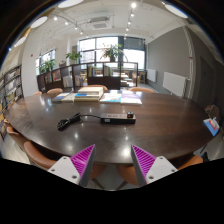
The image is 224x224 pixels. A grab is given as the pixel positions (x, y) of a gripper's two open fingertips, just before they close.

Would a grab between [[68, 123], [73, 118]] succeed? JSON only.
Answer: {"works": false, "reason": "too_narrow"}

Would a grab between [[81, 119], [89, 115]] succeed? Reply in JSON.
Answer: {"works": true}

